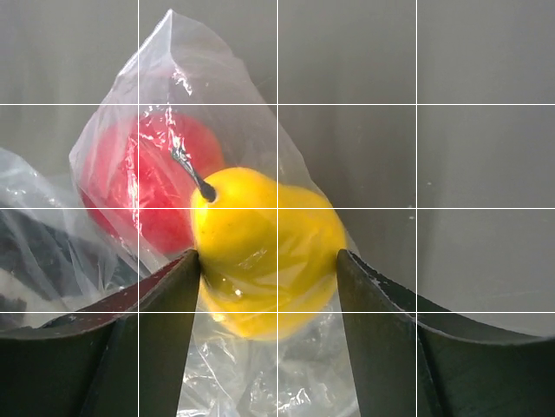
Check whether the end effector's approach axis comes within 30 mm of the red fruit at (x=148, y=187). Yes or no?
no
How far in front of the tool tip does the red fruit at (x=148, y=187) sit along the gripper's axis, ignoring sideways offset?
About 33 mm along the axis.
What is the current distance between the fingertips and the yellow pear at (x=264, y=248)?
About 13 mm straight-line.
